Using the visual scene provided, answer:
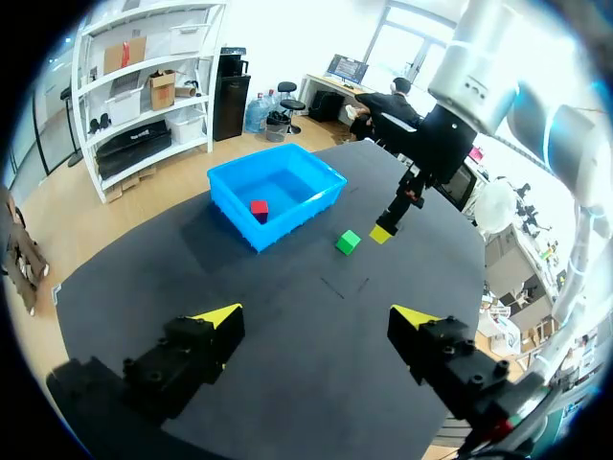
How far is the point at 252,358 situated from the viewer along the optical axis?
0.717ft

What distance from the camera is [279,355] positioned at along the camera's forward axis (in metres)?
0.233

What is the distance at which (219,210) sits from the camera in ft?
1.166

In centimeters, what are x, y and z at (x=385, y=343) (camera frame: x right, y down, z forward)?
(11.6, 18.1, 28.5)

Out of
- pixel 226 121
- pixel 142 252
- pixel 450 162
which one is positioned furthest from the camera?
pixel 226 121

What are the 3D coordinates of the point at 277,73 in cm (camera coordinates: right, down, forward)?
(-44.5, -186.4, 175.2)

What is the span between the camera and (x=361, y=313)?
0.309 metres

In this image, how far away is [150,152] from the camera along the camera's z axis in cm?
111.8

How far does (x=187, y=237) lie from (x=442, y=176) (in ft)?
1.274

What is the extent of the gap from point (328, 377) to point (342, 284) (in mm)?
157

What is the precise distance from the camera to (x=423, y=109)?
2.047m

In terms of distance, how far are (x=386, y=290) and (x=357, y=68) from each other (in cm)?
298.5

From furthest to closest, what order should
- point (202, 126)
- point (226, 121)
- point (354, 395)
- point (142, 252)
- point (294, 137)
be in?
point (294, 137) > point (226, 121) > point (202, 126) > point (142, 252) > point (354, 395)

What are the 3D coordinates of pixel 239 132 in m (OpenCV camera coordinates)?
(-0.805, -1.081, 1.841)

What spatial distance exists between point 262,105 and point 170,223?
200.5cm

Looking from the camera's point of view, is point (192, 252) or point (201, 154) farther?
point (201, 154)

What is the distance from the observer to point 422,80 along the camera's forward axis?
205.0cm

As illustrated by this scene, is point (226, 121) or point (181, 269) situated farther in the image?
point (226, 121)

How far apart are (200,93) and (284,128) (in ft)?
3.196

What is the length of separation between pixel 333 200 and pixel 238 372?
1.230 ft

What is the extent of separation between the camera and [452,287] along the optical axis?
16.08 inches

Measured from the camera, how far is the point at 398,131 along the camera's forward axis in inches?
7.44

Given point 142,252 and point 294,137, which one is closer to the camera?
point 142,252
